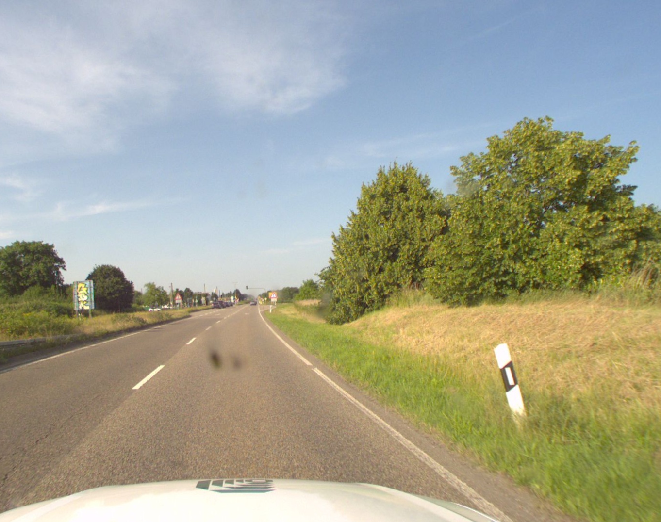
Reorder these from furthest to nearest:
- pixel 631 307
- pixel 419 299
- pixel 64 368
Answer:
pixel 419 299 → pixel 64 368 → pixel 631 307

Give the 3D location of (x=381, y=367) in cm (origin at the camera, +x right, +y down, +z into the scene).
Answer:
(88, 198, 913)

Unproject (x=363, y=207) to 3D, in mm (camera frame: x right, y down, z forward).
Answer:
(1654, -3110, 29890)

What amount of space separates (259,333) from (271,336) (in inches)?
75.1

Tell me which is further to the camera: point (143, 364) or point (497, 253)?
point (497, 253)

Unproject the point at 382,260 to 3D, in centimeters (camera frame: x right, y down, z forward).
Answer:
(250, 3, 2644)

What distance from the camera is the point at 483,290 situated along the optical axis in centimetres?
1490

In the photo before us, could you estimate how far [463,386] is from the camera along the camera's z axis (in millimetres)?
7347

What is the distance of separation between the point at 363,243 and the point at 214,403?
21.6 m

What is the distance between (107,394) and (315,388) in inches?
139

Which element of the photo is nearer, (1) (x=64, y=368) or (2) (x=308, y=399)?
(2) (x=308, y=399)

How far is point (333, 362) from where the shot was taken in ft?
35.5

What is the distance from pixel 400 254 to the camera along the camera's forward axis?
25284 millimetres

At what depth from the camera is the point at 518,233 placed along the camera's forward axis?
1385cm

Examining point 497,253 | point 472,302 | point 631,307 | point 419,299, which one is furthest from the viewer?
point 419,299

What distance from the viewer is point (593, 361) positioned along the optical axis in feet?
24.2

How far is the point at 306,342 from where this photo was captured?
15.6 metres

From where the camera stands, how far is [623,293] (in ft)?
35.1

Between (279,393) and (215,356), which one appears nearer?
(279,393)

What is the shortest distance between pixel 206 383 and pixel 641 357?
247 inches

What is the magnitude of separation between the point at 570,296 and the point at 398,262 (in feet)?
46.0

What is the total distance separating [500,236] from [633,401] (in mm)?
8768

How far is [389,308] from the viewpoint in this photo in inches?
924
